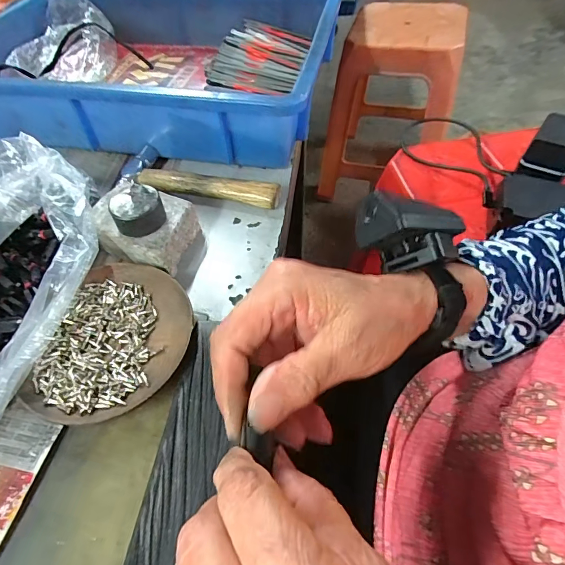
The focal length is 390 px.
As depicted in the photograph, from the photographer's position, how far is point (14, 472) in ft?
0.68

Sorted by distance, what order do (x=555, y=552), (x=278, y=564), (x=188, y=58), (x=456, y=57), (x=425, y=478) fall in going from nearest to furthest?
1. (x=278, y=564)
2. (x=555, y=552)
3. (x=425, y=478)
4. (x=188, y=58)
5. (x=456, y=57)

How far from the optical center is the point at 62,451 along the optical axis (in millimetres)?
219

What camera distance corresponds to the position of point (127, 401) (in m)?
0.22

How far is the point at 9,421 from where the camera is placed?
8.87 inches

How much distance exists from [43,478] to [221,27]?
560mm

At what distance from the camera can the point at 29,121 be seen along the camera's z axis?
374 millimetres

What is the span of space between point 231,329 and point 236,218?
0.584 ft

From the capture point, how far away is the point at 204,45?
1.831 feet

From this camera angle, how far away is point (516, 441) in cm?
21.0

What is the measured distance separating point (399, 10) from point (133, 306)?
1.17 m

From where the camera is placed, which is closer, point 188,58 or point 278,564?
point 278,564

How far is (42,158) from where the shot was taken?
293 mm

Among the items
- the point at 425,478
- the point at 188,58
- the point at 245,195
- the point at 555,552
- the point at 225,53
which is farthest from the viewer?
the point at 188,58

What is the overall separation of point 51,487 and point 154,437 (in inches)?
2.35

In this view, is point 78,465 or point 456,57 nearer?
point 78,465

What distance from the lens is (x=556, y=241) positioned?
0.953ft

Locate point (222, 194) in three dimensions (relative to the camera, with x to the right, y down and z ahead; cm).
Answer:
(-5.6, -7.8, 34.0)

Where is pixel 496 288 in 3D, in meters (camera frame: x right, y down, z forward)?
(0.127, 0.003, 0.251)

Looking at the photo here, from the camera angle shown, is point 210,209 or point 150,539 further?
point 210,209

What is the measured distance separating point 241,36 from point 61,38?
270 millimetres

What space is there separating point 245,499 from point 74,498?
136 mm

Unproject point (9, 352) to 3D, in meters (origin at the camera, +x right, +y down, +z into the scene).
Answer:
(-0.170, 0.043, 0.229)
